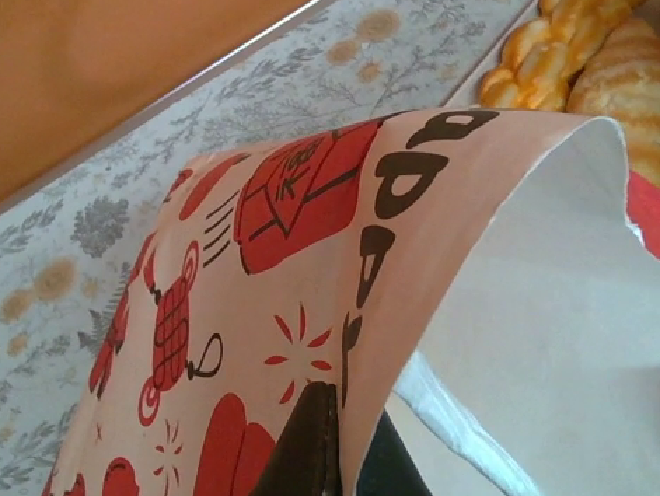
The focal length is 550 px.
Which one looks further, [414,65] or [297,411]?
[414,65]

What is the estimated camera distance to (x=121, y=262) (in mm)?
449

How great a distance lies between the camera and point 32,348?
17.21 inches

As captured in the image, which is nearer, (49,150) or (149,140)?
(149,140)

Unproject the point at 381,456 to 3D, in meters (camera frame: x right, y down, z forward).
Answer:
(0.006, 0.025, 0.068)

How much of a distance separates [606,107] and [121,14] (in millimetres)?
406

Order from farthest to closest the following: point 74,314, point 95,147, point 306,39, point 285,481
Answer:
point 95,147 > point 306,39 > point 74,314 > point 285,481

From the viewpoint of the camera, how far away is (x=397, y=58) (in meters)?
0.454

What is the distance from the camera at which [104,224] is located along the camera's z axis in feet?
1.552

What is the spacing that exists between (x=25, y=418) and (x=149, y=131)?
10.37 inches

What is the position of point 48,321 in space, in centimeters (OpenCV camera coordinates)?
(-22.9, 6.0, 44.4)

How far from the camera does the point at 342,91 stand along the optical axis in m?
0.457

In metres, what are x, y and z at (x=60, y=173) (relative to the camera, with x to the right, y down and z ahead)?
(-0.270, -0.075, 0.542)

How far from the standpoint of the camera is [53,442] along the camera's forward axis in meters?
0.393

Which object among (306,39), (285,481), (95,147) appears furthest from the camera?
(95,147)

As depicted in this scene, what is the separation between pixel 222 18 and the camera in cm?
52.4

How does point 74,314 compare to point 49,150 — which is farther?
point 49,150

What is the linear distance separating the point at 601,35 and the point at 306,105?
230mm

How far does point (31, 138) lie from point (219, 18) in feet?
0.715

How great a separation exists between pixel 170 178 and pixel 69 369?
173 millimetres

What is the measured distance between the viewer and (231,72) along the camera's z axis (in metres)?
0.511

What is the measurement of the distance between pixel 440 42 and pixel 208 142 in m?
0.217

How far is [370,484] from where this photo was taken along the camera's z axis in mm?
63
